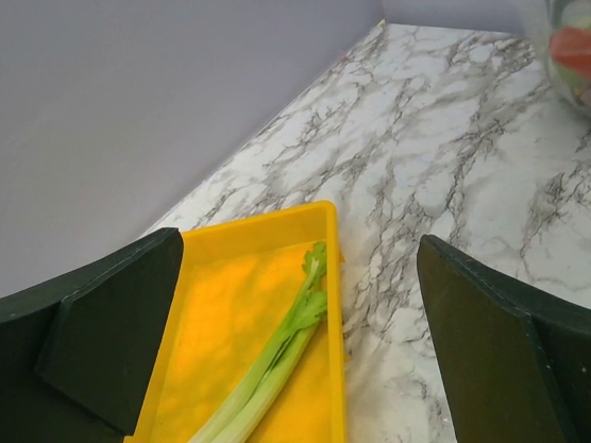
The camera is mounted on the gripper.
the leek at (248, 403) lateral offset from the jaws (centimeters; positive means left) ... 5.9
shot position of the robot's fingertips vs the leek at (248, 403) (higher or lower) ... higher
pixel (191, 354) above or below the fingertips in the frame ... below
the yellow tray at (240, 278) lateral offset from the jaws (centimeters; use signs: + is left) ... 9.1
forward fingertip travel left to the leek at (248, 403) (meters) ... 0.023
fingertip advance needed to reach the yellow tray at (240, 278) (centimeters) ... 19.0
